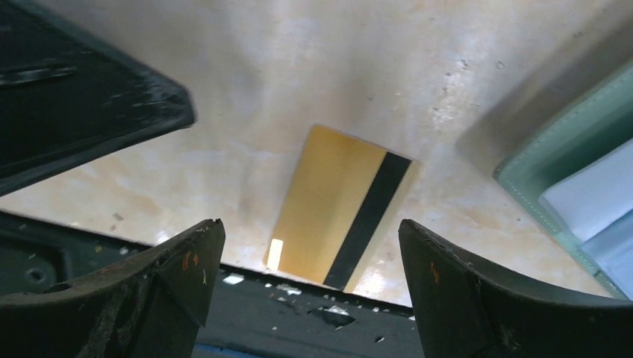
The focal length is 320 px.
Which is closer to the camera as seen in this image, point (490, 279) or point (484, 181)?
point (490, 279)

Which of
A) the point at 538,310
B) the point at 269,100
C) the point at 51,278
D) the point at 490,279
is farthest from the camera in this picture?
the point at 51,278

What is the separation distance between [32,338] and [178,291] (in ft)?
0.17

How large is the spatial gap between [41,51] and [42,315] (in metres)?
0.07

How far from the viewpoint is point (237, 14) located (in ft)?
0.42

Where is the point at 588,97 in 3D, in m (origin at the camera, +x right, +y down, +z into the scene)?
(0.094, -0.029, 0.110)

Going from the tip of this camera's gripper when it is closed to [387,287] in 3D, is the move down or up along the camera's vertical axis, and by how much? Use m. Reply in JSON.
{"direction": "down", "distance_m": 0.039}

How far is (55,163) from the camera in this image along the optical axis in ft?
0.27

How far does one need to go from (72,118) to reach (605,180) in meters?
0.18

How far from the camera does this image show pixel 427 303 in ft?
0.36

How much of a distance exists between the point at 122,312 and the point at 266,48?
0.347 feet

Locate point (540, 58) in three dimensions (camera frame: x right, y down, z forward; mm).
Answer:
(89, -49, 127)

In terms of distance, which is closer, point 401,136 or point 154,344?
point 154,344

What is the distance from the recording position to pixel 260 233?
0.559ft

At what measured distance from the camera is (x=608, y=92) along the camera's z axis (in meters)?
0.11

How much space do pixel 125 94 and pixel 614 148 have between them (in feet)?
0.56

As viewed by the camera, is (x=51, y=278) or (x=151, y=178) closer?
(x=151, y=178)

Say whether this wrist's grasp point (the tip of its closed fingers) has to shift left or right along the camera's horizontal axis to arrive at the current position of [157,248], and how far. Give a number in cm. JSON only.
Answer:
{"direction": "left", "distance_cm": 4.7}

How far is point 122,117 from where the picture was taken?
0.307 ft

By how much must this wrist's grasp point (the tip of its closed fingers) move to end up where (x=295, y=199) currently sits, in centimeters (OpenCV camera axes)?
(-0.7, -1.1, 1.1)

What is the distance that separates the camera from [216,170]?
0.16 metres

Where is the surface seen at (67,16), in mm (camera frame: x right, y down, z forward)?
(-102, -68, 131)

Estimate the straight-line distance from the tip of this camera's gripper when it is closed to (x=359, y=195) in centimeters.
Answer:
2.9

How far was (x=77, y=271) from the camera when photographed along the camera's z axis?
0.612 ft

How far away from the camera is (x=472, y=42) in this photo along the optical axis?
0.13 m

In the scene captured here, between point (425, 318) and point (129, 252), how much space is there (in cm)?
15.9

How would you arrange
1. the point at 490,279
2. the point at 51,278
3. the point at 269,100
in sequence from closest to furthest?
the point at 490,279, the point at 269,100, the point at 51,278
